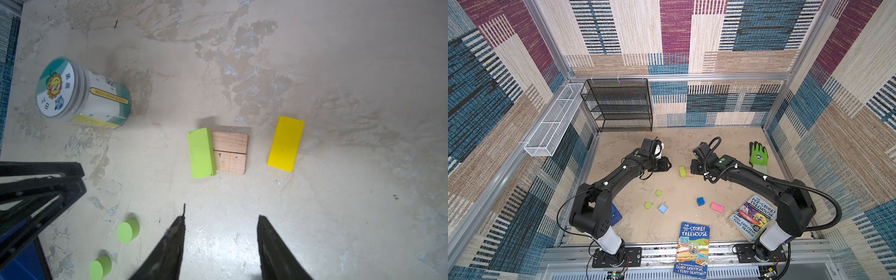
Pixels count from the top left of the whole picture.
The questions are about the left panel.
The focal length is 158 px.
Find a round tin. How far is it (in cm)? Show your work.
Pixel: (80, 92)
Opposite edges: (79, 122), (88, 70)
Apparent size = √((88 - 79)² + (122 - 70)²) = 53 px
Actual size ≈ 7.1 cm
Distance from the camera = focal length · actual size / apparent size = 158 · 7.1 / 53 = 21.2 cm
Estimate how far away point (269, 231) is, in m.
0.079
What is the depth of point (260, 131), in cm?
21.9
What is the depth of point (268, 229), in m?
0.081
